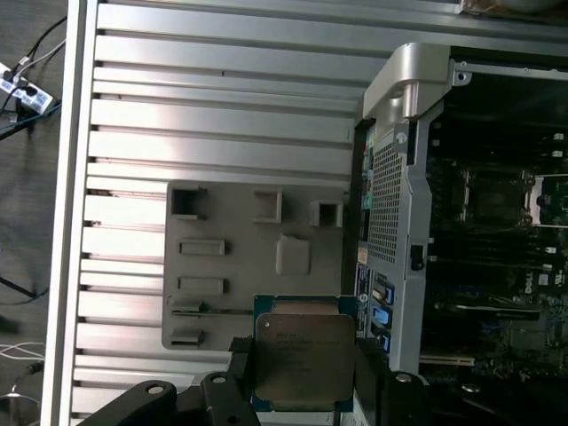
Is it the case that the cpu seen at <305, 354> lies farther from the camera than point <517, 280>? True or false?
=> False.
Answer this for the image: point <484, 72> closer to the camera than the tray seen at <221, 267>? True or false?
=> True.
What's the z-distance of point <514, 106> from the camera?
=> In camera coordinates, point <514, 106> has a depth of 37.7 centimetres.
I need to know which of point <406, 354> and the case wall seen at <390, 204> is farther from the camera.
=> For point <406, 354> versus the case wall seen at <390, 204>, the deeper object is the case wall seen at <390, 204>.
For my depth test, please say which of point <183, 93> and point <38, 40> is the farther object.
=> When point <183, 93> and point <38, 40> are compared by camera distance, the farther is point <38, 40>.
